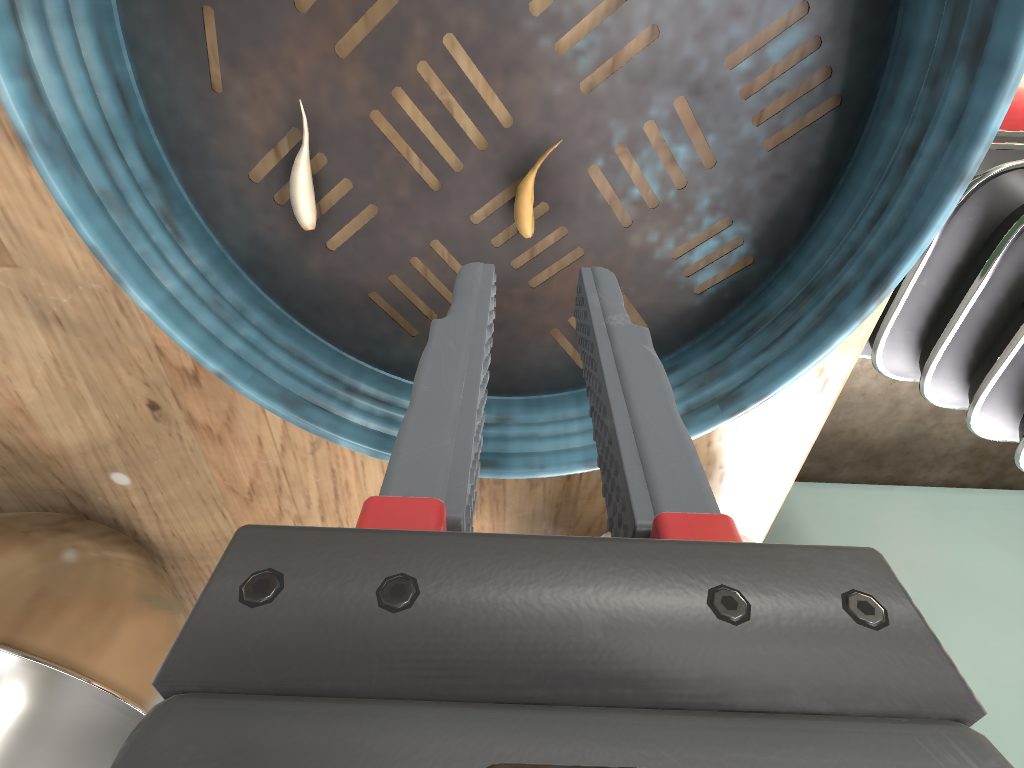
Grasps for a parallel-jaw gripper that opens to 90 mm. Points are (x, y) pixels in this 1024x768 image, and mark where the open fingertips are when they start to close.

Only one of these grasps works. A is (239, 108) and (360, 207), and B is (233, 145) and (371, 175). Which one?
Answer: B

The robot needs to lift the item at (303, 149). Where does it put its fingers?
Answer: [[272, 166], [341, 190]]

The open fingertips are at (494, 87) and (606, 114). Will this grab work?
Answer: No

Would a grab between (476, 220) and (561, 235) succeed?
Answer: Yes

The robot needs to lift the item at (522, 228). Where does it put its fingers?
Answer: [[488, 176], [566, 200]]

